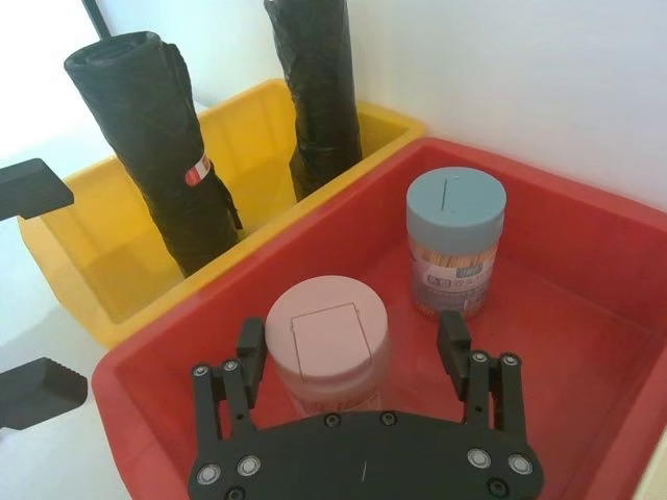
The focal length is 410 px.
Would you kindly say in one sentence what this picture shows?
A black gripper is held over a red bin with two small lidded containers in it, beside a yellow bin holding two black rolls.
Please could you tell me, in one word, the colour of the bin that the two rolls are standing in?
Yellow
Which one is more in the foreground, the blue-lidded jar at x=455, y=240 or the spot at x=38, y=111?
the blue-lidded jar at x=455, y=240
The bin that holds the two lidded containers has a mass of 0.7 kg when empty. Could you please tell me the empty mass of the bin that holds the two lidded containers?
0.7 kg
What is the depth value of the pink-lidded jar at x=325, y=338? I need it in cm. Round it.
~16 centimeters
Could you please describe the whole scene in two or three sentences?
Two open plastic bins, one red and one yellow, sit side by side near a white wall. The red bin holds two small lidded containers, one with a pink lid and one with a greyish-blue lid, while the yellow bin holds two black rolls. Black gripper fingers reach in from the bottom of the view, on either side of the pink-lidded container.
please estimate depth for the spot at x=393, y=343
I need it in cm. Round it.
~24 centimeters
